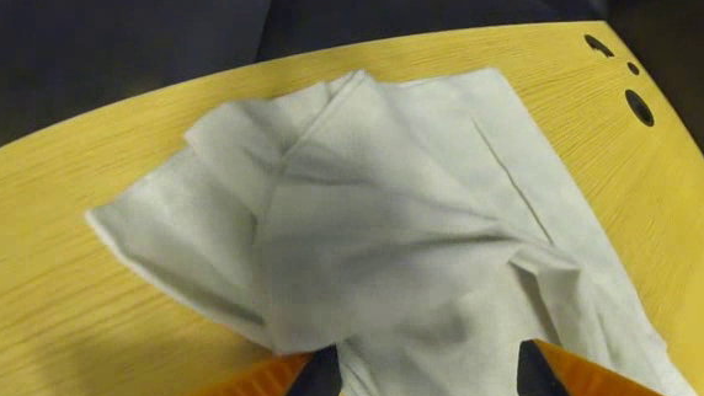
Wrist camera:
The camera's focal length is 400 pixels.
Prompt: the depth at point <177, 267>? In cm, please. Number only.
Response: 13.8

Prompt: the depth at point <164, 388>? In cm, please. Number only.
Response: 11.8

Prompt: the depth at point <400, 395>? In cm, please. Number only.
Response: 14.1

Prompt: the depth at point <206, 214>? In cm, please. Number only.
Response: 14.8

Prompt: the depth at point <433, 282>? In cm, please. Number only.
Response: 15.6

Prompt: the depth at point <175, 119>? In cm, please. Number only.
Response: 16.1

